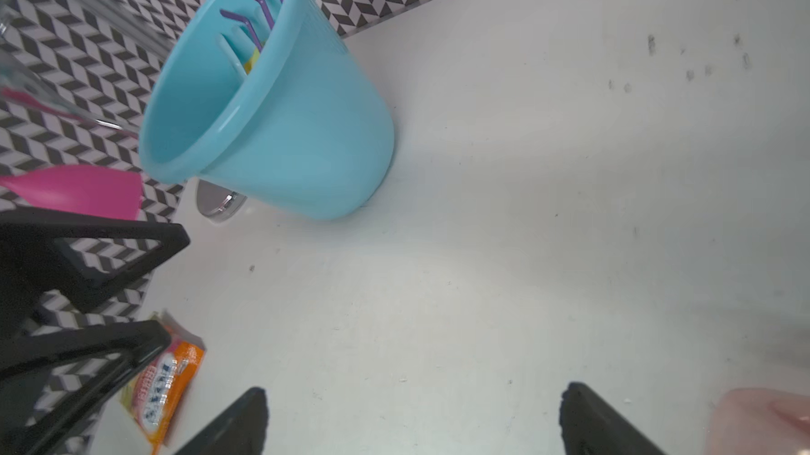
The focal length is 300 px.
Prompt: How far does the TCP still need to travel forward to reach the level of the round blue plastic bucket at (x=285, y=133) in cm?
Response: 17.8

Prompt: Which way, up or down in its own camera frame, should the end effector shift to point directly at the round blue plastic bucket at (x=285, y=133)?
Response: up

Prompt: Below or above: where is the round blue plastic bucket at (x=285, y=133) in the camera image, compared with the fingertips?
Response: above

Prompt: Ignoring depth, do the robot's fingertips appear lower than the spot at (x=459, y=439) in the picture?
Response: no

